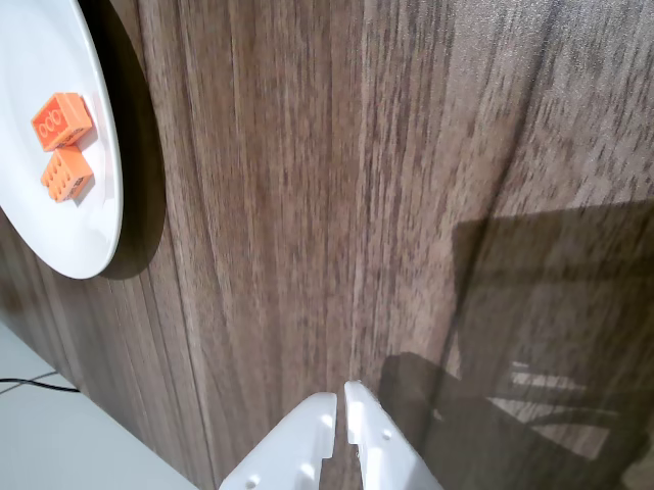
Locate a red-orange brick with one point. (61, 121)
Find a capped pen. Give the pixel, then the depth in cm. No capped pen in view, so I can't say.
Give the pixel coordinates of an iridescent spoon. I'd need a view that shows the iridescent spoon, and this one doesn't.
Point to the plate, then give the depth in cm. (51, 226), 25.1 centimetres
